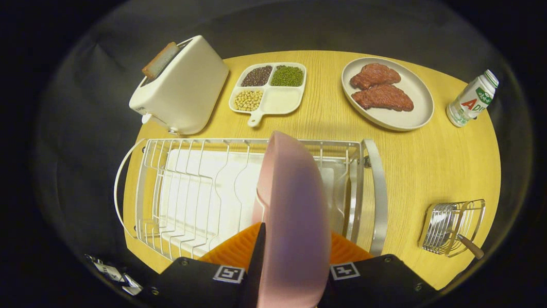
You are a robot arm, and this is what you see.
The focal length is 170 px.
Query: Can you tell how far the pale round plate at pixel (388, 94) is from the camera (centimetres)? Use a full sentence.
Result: The camera sees the pale round plate at pixel (388, 94) at a depth of 25.0 cm.
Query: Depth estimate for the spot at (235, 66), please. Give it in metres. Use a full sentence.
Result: Relative to the camera, the spot at (235, 66) sits at a depth of 0.418 m.
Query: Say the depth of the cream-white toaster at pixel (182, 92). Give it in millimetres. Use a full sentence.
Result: The cream-white toaster at pixel (182, 92) lies at roughly 260 mm from the camera.
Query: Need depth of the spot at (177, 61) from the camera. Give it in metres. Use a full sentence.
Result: The camera is separated from the spot at (177, 61) by 0.228 m.
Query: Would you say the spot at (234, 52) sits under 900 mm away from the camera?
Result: yes
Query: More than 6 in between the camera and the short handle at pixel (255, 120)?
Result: yes
